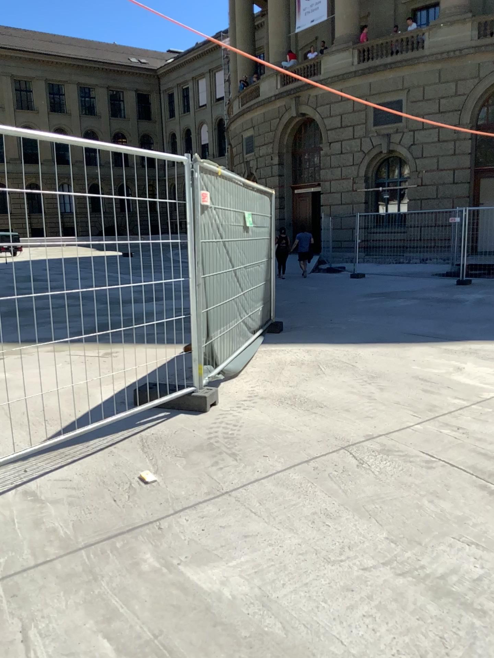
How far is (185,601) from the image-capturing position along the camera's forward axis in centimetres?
216

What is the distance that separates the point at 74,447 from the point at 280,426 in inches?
56.9

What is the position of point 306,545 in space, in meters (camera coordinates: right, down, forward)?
(0.27, 1.01, 2.52)

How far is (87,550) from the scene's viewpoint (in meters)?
2.51

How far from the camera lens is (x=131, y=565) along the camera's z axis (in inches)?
94.1

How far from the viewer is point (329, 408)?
4379 millimetres

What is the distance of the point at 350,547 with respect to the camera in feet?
8.16

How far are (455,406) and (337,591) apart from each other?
2601 millimetres

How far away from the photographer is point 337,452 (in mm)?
3523

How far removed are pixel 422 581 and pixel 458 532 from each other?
0.44 metres

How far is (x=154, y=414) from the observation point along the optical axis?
4.25 meters

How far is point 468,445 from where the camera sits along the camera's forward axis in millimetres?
3645

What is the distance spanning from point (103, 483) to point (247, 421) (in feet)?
4.22

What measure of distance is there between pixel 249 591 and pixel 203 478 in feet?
3.44

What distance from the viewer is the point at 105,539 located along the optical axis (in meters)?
2.59

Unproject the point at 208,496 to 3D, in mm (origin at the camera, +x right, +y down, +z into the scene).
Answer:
(-217, 927, 2994)

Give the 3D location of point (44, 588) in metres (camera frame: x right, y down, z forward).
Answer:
(-0.84, 1.08, 2.25)
